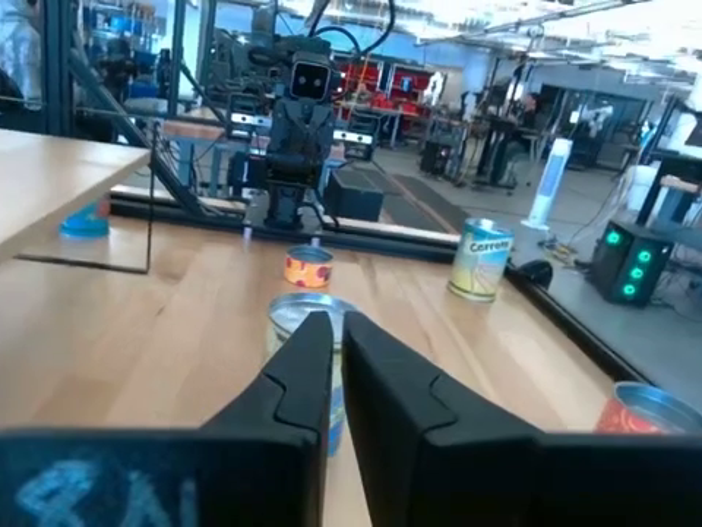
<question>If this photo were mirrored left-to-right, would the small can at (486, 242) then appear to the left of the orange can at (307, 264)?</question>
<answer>yes</answer>
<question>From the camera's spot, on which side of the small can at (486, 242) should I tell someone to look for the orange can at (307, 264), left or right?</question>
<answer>left</answer>
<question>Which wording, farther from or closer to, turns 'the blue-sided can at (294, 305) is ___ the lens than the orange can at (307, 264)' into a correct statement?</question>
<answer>closer to</answer>
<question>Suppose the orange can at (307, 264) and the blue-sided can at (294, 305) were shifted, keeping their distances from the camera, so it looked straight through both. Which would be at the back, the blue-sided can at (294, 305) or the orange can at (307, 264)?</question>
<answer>the orange can</answer>
